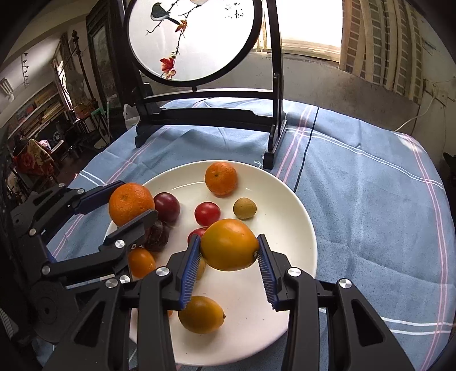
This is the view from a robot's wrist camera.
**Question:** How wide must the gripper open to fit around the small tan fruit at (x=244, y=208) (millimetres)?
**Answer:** 29 mm

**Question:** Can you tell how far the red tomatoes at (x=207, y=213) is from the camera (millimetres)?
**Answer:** 201 mm

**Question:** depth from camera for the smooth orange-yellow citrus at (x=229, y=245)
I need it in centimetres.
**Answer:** 10.1 cm

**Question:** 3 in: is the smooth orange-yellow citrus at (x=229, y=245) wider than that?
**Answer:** nope

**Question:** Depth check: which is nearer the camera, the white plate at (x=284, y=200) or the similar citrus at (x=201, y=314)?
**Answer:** the similar citrus

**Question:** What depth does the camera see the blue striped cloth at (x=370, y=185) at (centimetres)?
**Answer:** 22.7 cm

